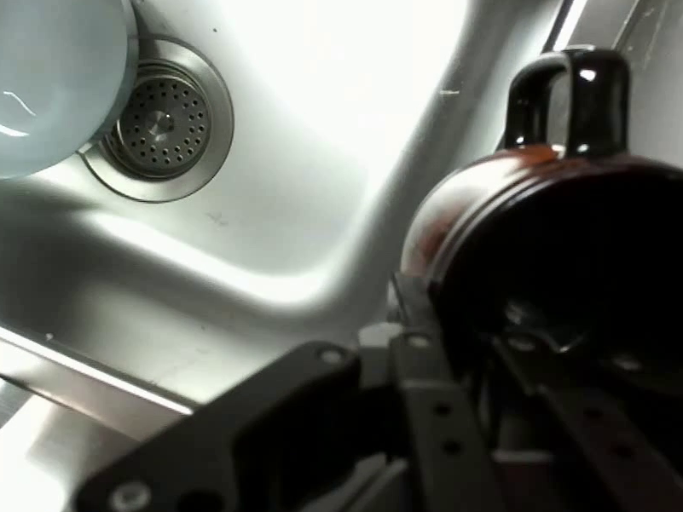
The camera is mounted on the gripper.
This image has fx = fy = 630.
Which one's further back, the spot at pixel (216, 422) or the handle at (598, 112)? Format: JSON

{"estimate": "handle at (598, 112)"}

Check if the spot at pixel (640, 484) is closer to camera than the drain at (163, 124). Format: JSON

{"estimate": true}

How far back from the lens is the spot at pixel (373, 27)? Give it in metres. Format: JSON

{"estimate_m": 0.418}

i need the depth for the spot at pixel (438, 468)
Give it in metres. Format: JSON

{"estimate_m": 0.084}

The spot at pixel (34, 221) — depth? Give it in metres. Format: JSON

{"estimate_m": 0.445}

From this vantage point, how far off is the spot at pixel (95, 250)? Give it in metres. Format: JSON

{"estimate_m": 0.447}

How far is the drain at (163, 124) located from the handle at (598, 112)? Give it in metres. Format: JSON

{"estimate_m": 0.336}

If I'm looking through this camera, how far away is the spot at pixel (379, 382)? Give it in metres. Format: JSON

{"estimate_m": 0.122}

